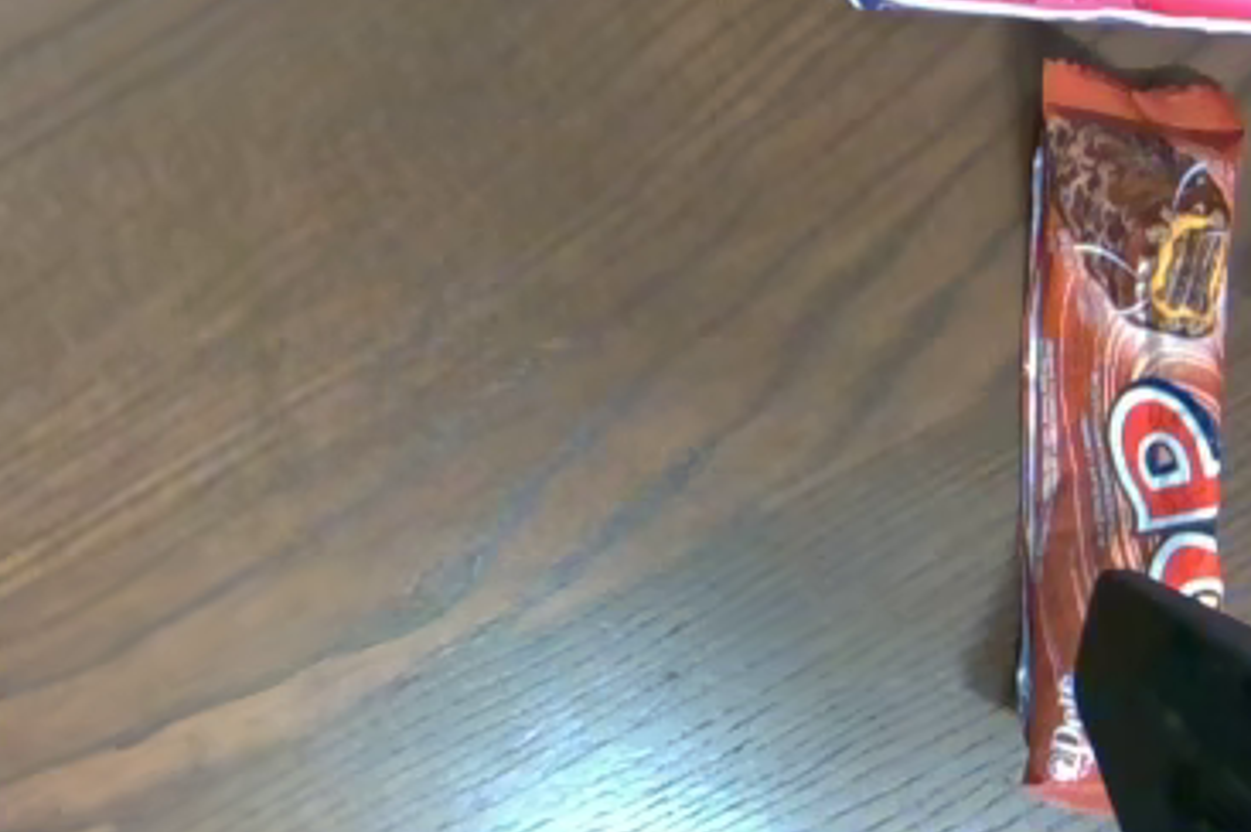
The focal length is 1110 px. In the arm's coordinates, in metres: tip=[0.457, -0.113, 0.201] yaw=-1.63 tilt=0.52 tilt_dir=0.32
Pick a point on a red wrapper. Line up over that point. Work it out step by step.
Red wrapper: at (1136, 158)
Where the gripper would land: (649, 458)
Offset right in the picture ≈ 0.118 m
Offset up in the picture ≈ 0.075 m
Picture right, in the arm's axes = (cos(yaw), sin(yaw)) = (cos(-1.63), sin(-1.63)) = (-0.059, -0.998)
Picture up, in the arm's axes = (-sin(yaw), cos(yaw)) = (0.998, -0.059)
Move = offset right × picture right + offset up × picture up = 0.118 × (-0.059, -0.998) + 0.075 × (0.998, -0.059) = (0.068, -0.122) m
New position = tip + move = (0.457, -0.113) + (0.068, -0.122) = (0.525, -0.235) m
Distance to move = √(0.068² + (-0.122)²) = 0.140 m
Already lined up (within 0.02 m)? 0.140 ≥ 0.02, so no
